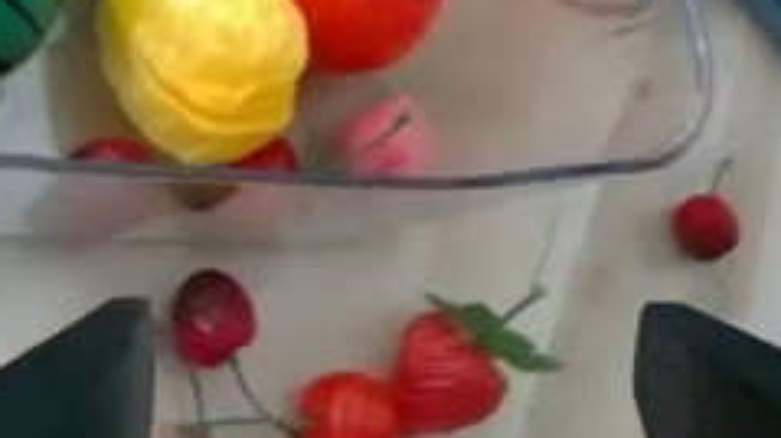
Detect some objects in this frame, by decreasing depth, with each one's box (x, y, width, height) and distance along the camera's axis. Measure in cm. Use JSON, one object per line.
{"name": "red toy strawberry", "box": [670, 160, 72, 101], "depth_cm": 34.8}
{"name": "red toy strawberry", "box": [392, 288, 167, 147], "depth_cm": 27.1}
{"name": "red toy strawberry", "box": [170, 268, 88, 101], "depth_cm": 25.5}

